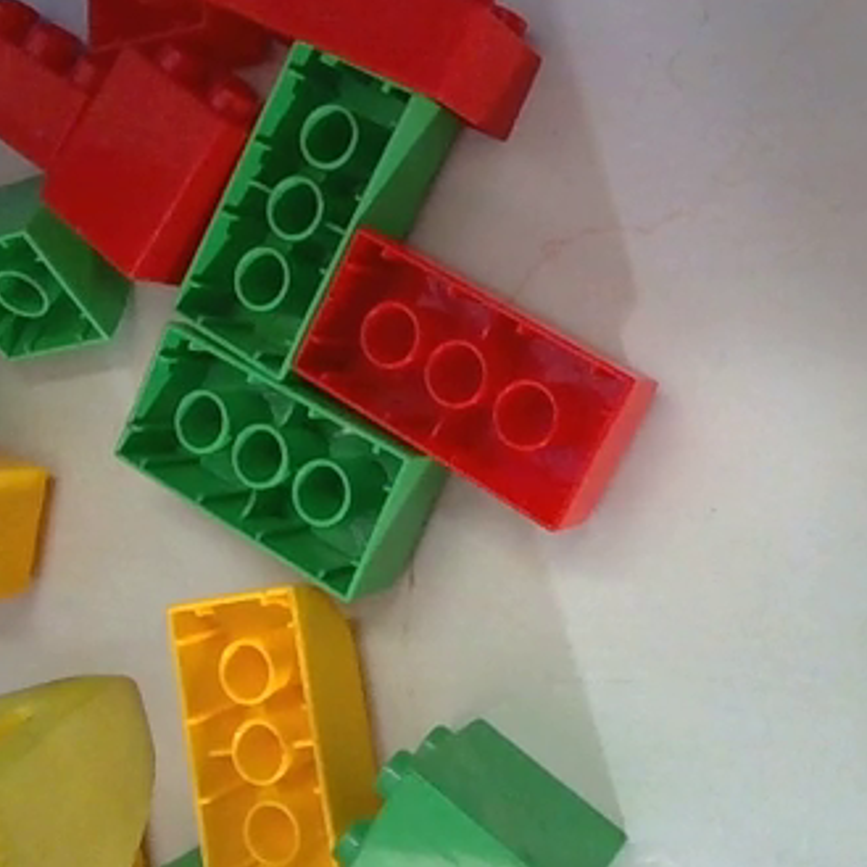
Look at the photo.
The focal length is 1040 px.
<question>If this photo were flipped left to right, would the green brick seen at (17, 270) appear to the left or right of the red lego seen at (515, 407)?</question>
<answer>right</answer>
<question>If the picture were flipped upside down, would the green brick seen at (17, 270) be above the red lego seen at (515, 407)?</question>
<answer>no</answer>
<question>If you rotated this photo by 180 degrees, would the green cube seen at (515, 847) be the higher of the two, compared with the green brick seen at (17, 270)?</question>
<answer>yes</answer>
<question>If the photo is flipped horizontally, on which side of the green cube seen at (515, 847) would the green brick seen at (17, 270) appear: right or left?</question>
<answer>right</answer>
